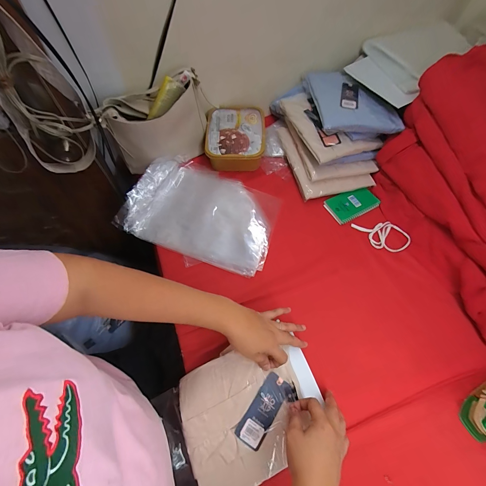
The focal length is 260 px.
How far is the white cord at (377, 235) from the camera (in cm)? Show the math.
Opposite edges: (351, 226), (411, 239)
Real size ≈ 15.9 cm
Apparent size = sqrt((411 - 351)^2 + (239 - 226)^2) = 61 px
Depth = focal length * real size / apparent size = 260 * 15.9 / 61 = 67.8 cm
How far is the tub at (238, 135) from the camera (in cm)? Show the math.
Opposite edges: (235, 107), (235, 171)
Real size ≈ 18.9 cm
Apparent size = 171 - 107 = 64 px
Depth = focal length * real size / apparent size = 260 * 18.9 / 64 = 76.8 cm
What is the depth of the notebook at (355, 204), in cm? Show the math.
Opposite edges: (330, 214), (373, 194)
Real size ≈ 13.0 cm
Apparent size = sqrt((373 - 330)^2 + (214 - 194)^2) = 47 px
Depth = focal length * real size / apparent size = 260 * 13.0 / 47 = 71.9 cm
